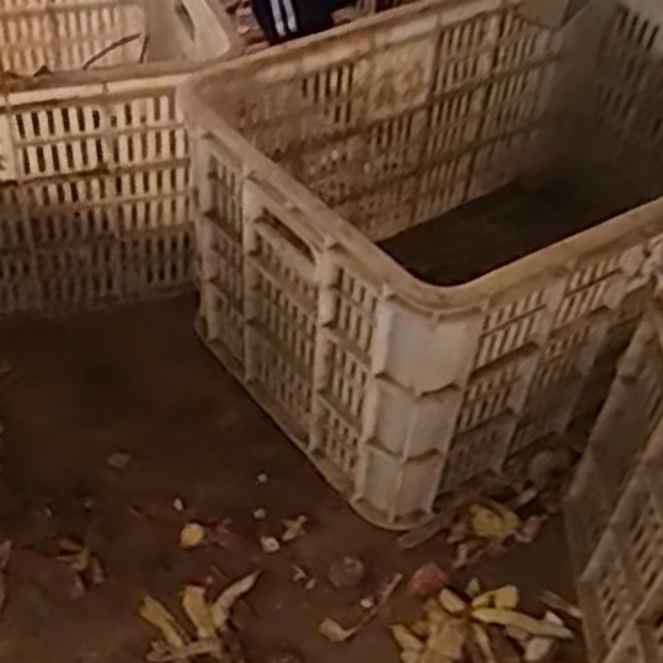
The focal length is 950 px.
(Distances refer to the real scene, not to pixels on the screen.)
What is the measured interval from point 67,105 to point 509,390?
0.466m

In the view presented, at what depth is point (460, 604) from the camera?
0.787m

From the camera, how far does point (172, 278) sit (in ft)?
3.416

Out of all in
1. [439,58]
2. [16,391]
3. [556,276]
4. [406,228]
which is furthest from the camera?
[406,228]

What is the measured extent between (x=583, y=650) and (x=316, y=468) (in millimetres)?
284

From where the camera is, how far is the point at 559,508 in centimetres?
88.9

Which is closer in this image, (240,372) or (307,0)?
(240,372)

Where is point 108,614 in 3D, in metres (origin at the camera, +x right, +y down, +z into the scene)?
(-0.187, 0.237, 0.764)

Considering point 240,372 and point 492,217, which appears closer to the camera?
point 240,372

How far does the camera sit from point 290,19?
1240 mm

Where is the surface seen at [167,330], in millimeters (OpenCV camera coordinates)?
(-177, 0, 1019)

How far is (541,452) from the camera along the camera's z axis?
2.931 ft

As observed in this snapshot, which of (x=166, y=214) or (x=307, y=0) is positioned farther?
(x=307, y=0)

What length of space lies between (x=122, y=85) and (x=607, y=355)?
498mm

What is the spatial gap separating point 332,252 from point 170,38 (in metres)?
0.530

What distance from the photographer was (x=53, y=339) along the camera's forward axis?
98.8cm

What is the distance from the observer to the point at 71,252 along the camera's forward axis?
987 millimetres

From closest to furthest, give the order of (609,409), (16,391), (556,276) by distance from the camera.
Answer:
(556,276) < (609,409) < (16,391)

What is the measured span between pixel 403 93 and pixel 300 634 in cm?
57.4

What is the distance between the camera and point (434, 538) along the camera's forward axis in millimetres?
838

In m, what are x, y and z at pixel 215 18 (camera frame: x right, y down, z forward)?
(-0.115, -0.306, 0.962)

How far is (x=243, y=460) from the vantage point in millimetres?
896

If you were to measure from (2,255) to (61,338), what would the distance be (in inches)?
4.13
